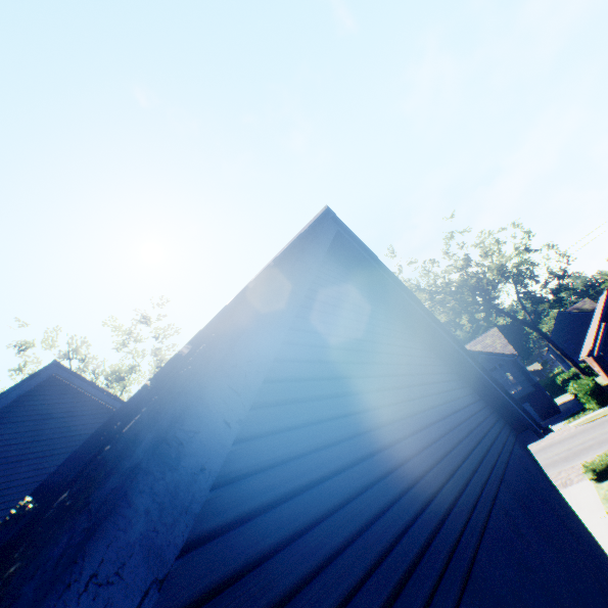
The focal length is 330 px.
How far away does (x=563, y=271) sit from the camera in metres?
30.9

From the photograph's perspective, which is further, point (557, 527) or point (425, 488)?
point (557, 527)

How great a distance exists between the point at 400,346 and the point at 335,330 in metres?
1.86

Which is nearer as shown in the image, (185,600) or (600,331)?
(185,600)

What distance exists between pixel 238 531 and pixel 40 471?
10976 mm

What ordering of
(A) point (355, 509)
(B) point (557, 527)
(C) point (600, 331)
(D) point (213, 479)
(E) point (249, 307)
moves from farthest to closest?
(C) point (600, 331)
(B) point (557, 527)
(A) point (355, 509)
(E) point (249, 307)
(D) point (213, 479)

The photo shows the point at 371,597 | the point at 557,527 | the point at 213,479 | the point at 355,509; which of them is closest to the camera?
the point at 213,479

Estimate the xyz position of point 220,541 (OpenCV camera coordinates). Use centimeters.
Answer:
(-32, 91, 126)

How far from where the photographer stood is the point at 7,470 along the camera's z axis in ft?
27.8

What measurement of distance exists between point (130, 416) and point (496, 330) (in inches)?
1943

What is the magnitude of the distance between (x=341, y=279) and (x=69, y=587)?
456 centimetres

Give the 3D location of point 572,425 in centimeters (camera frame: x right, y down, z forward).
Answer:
(2026, 919, 2504)

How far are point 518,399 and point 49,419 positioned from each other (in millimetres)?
42248

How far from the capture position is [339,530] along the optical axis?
174 centimetres

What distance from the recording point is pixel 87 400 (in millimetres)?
11000

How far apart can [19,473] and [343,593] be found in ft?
35.9

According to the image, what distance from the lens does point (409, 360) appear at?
4.82 metres

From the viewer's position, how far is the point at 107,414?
11.2 m

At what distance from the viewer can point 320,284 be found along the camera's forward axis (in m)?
4.07

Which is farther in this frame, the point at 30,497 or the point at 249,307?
the point at 249,307

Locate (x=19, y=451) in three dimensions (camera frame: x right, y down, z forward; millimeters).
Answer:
(-7793, 4044, 8900)

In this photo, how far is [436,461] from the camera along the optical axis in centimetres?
323

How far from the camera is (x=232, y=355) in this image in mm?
1345
